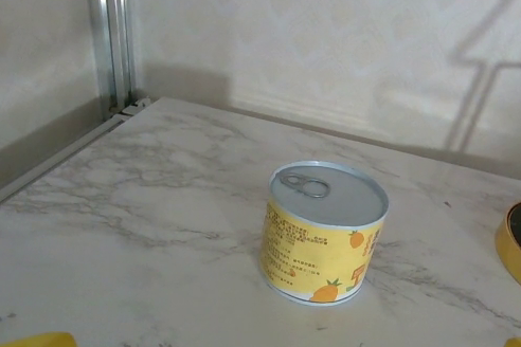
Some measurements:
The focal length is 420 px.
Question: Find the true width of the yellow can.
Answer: about 6.8 cm

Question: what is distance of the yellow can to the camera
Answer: about 24.2 cm

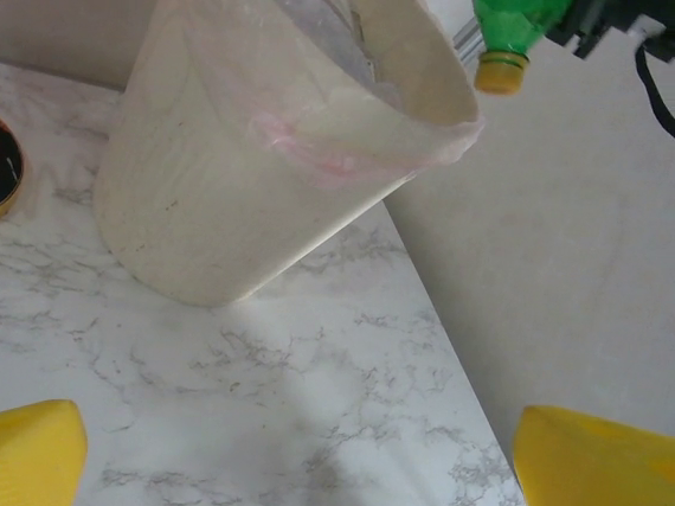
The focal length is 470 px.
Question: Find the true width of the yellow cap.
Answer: about 2.9 cm

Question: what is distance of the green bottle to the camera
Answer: about 29.3 cm

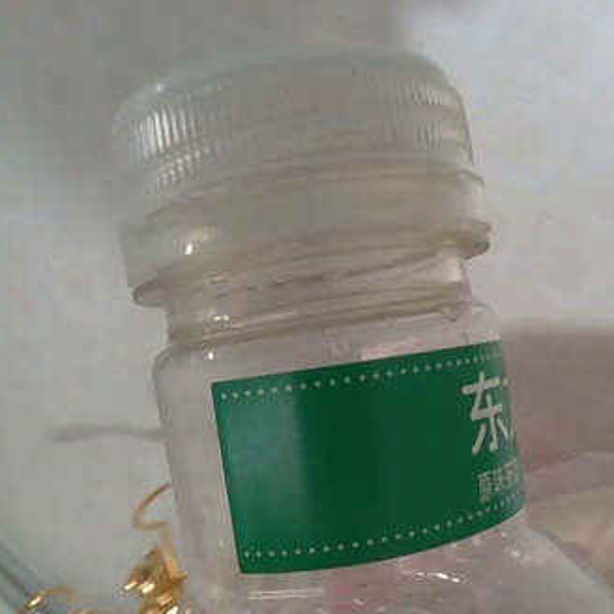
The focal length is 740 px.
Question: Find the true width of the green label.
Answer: about 1.8 cm

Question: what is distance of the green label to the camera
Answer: about 6.6 cm

